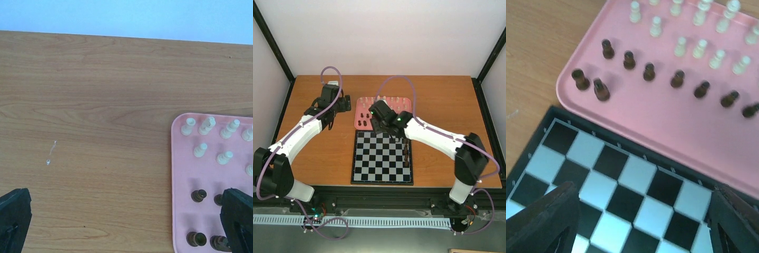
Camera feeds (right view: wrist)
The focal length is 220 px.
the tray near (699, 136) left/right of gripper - right
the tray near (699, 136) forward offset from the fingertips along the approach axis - 16 centimeters
